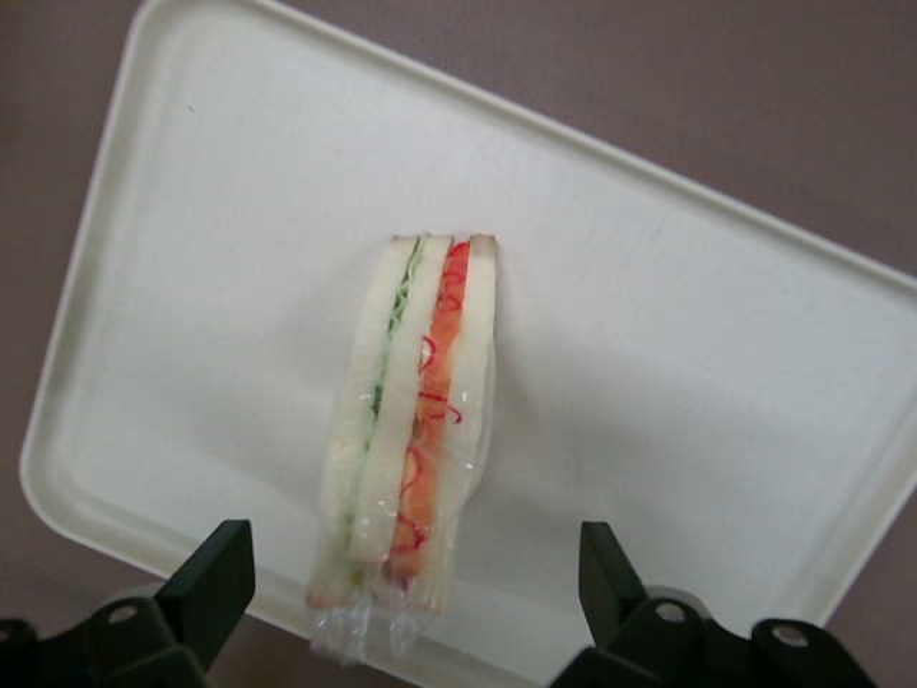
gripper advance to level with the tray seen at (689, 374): 8.6 cm.
